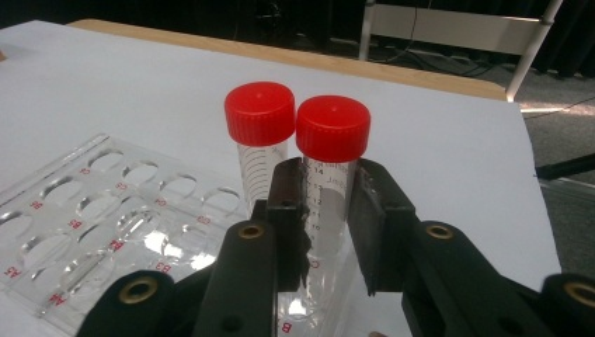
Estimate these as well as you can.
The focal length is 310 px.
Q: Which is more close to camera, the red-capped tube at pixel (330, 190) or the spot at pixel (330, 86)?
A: The red-capped tube at pixel (330, 190)
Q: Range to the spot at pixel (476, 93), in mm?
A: 390 millimeters
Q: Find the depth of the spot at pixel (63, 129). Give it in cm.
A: 30.1 centimeters
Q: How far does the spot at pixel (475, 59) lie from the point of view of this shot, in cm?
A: 185.8 centimeters
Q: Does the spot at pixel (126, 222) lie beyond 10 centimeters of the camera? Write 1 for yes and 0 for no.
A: 1
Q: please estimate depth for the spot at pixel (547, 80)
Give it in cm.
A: 168.6 centimeters
